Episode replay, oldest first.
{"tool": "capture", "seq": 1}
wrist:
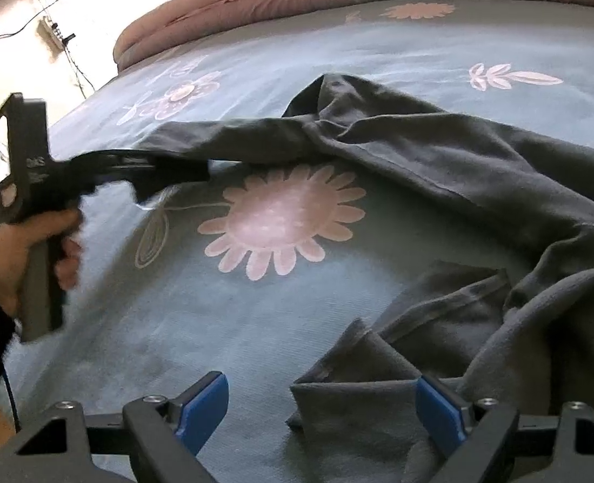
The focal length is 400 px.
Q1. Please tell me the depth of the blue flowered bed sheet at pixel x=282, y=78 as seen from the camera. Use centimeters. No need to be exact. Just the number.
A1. 56

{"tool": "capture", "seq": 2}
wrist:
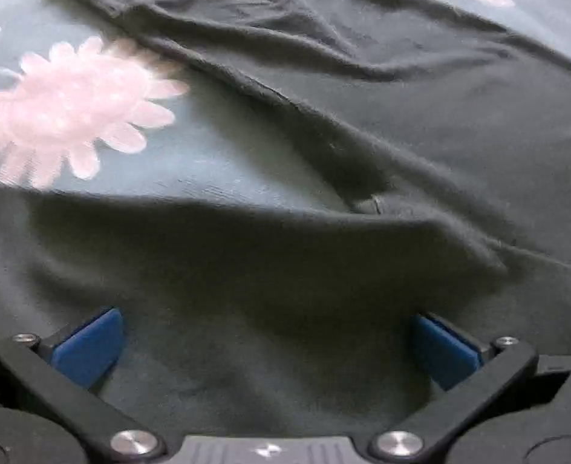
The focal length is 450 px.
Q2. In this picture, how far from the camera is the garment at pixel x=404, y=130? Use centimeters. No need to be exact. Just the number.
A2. 21

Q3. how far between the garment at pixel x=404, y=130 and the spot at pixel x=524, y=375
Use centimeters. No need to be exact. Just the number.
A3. 15

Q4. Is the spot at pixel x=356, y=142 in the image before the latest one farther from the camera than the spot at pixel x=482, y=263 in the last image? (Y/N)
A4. Y.

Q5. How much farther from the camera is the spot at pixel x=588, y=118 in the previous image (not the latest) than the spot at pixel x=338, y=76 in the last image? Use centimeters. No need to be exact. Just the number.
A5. 6

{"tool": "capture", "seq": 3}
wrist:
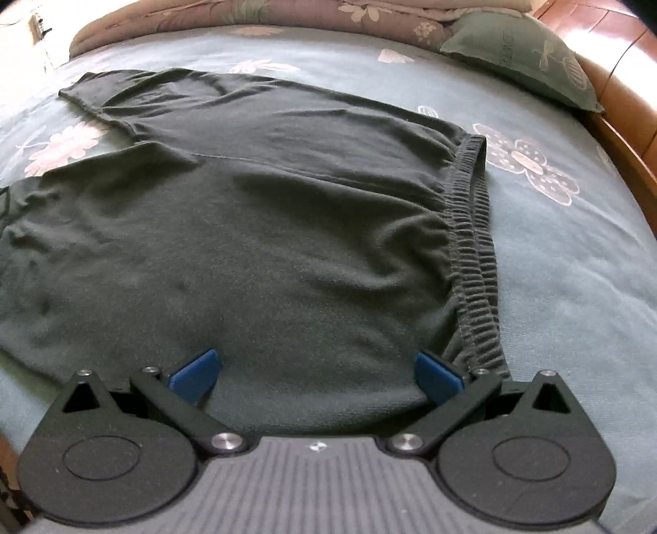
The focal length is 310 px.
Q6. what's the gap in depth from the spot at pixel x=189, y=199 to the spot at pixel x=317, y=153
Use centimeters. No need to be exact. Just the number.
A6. 3

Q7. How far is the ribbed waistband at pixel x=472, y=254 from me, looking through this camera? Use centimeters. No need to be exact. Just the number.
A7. 17

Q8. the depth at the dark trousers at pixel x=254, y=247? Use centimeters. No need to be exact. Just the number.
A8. 18

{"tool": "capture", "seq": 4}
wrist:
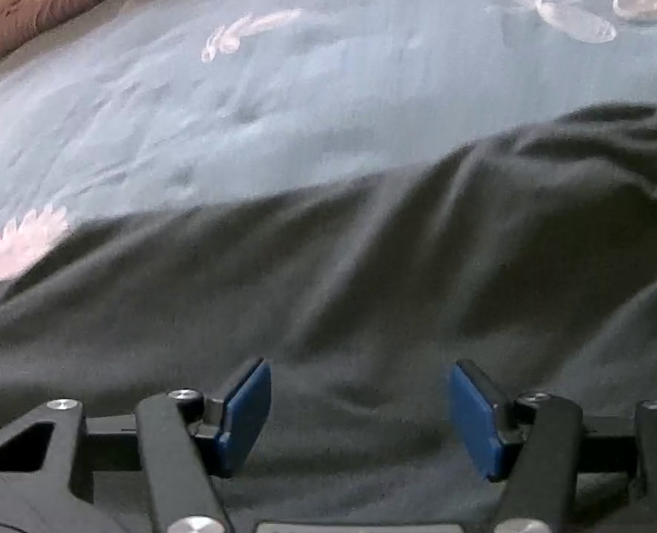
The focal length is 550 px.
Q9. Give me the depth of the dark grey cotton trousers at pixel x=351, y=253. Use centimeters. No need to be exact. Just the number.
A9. 24

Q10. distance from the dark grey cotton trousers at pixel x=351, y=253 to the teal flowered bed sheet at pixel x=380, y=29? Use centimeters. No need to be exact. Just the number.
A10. 23

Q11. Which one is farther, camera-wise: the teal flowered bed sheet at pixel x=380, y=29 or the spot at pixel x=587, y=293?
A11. teal flowered bed sheet at pixel x=380, y=29

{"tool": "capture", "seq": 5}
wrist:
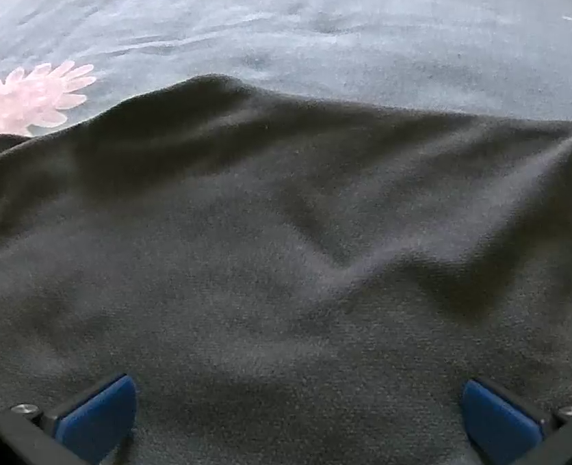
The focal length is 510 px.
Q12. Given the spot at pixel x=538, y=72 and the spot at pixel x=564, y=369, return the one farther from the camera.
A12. spot at pixel x=538, y=72

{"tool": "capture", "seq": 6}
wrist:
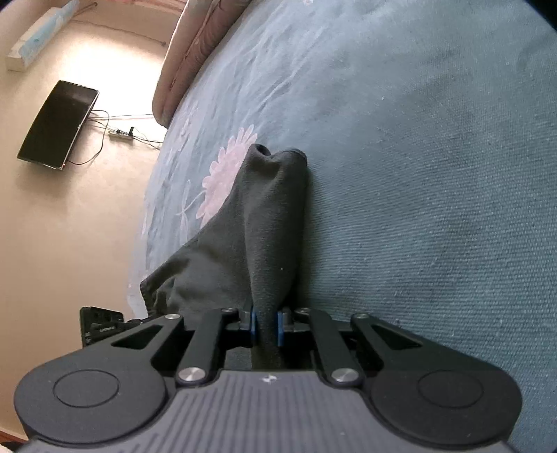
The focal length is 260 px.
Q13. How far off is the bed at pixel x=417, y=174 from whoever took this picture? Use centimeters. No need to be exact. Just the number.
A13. 10

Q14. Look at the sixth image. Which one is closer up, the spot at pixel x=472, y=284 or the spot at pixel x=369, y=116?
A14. spot at pixel x=472, y=284

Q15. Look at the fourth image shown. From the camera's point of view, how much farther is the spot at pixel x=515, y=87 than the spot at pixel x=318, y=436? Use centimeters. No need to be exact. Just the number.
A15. 9

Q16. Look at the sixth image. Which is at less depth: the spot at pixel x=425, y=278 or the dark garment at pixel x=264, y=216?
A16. spot at pixel x=425, y=278

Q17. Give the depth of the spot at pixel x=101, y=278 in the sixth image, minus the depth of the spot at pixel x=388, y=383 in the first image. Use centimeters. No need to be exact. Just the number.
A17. 134

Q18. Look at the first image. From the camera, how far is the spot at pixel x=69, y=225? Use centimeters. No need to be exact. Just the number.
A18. 28

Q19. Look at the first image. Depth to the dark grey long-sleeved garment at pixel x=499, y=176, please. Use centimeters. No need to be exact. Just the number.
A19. 22

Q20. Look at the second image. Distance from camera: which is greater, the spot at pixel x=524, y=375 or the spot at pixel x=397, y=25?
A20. spot at pixel x=397, y=25

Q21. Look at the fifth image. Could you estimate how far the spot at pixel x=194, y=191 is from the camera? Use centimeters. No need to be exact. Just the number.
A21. 21

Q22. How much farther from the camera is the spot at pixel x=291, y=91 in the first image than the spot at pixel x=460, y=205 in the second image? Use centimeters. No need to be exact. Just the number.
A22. 34

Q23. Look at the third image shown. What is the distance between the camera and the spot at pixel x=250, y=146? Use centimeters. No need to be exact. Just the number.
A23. 23

